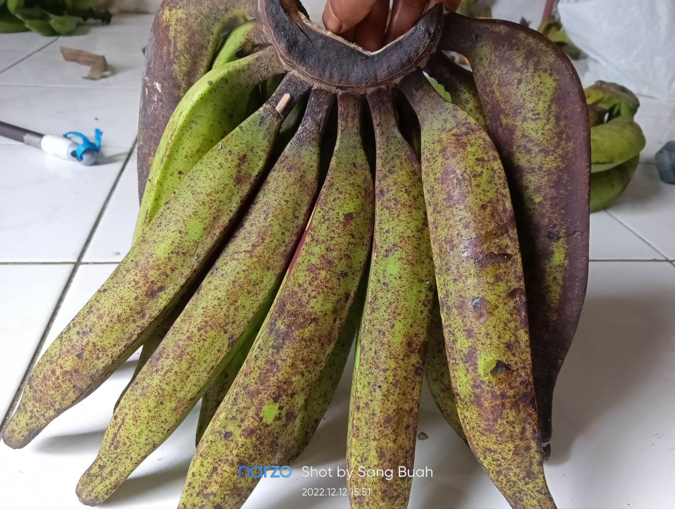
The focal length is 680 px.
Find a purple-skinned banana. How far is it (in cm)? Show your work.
Pixel: (536, 175)
Edge pixels: (513, 23), (550, 435)
Apparent size = √((550 - 513)² + (435 - 23)²) = 414 px
True size ≈ 26.3 cm
Depth = focal length · true size / apparent size = 680 · 26.3 / 414 = 43.2 cm
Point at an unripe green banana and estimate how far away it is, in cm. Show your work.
Pixel: (171, 167)
Edge pixels: (117, 403), (236, 27)
Apparent size = √((236 - 117)² + (403 - 27)²) = 394 px
True size ≈ 27.4 cm
Depth = focal length · true size / apparent size = 680 · 27.4 / 394 = 47.3 cm
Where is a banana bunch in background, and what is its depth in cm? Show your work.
Pixel: (612, 140)
Edge pixels: (608, 205), (613, 83)
Apparent size = √((613 - 608)² + (205 - 83)²) = 122 px
True size ≈ 14.2 cm
Depth = focal length · true size / apparent size = 680 · 14.2 / 122 = 79.1 cm
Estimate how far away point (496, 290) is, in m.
0.410
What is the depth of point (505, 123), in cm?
43.6
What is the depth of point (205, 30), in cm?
47.3
